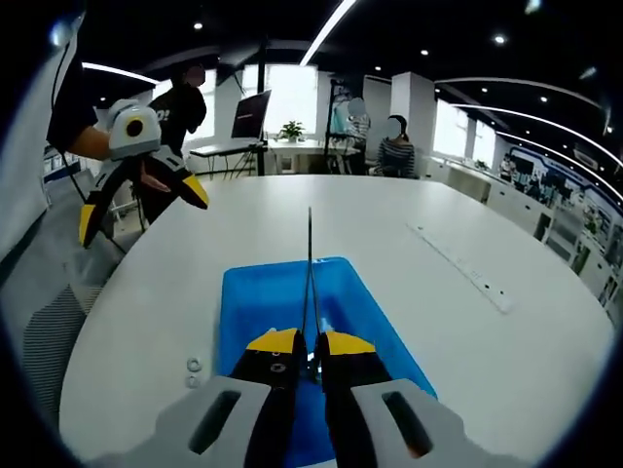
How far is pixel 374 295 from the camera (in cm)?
23.2

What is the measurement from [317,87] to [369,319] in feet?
15.62

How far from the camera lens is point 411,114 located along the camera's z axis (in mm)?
3206

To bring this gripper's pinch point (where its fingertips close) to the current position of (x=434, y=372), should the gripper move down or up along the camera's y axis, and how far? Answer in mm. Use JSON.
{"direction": "down", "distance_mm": 63}

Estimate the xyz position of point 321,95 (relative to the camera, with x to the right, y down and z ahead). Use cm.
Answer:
(18.5, -309.7, 366.5)

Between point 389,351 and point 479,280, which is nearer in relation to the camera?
point 389,351

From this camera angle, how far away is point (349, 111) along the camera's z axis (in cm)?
170.0

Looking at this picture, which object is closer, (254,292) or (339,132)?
(254,292)

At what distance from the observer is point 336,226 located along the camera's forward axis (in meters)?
0.39

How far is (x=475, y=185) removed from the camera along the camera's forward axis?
7.391 feet

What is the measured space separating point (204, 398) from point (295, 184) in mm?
640

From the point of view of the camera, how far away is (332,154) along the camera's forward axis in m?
2.16

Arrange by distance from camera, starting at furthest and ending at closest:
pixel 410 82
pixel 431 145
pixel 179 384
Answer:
pixel 431 145
pixel 410 82
pixel 179 384

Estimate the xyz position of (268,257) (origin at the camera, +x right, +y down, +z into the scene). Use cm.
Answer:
(-6.5, 2.8, 29.1)

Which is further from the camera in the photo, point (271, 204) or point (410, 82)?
point (410, 82)

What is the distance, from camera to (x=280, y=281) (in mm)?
198

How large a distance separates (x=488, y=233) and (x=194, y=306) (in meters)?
0.66

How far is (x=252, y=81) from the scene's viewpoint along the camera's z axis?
325.3 centimetres

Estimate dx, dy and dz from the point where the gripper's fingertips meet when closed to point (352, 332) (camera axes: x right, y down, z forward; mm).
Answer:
(34, 28, 53)

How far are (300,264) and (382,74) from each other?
17.038 feet

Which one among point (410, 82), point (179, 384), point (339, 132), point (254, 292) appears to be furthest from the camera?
point (410, 82)

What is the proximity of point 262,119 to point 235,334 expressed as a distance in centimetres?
83.5

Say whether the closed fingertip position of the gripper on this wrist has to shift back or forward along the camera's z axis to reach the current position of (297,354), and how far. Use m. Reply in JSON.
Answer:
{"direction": "back", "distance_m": 0.044}

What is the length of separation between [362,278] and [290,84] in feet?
15.09

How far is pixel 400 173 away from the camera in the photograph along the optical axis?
188.4 centimetres

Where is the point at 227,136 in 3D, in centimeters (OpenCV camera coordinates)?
(-181.9, -215.1, 371.2)

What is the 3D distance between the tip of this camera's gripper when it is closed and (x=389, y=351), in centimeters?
5.6
